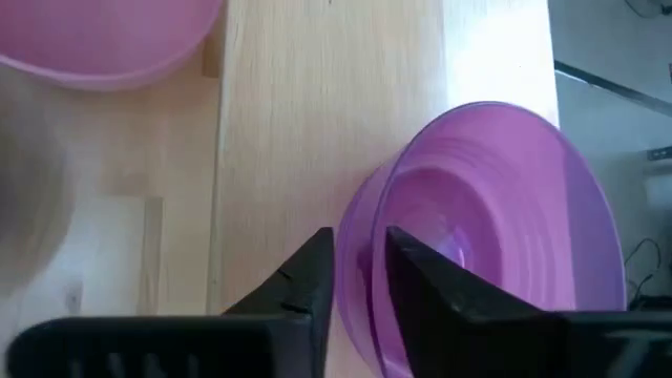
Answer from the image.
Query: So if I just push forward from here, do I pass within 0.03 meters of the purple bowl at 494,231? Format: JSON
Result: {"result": false}
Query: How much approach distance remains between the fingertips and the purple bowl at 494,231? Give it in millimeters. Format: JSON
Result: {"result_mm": 32}
